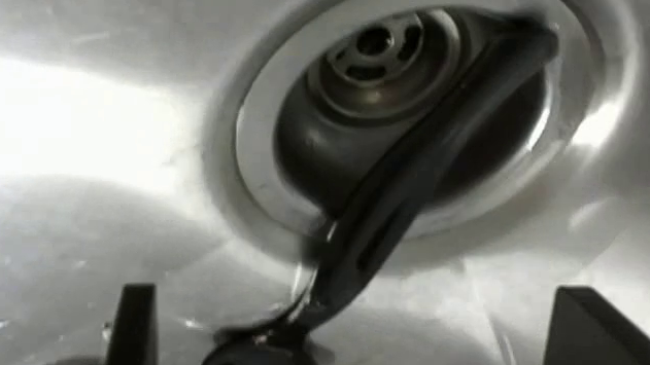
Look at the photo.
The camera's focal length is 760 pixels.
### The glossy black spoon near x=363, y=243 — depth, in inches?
9.5in

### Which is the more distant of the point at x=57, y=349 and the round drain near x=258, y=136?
The point at x=57, y=349

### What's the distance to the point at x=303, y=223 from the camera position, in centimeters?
24.6cm

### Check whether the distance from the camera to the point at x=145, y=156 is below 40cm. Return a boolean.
True

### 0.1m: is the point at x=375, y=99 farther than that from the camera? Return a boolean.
True

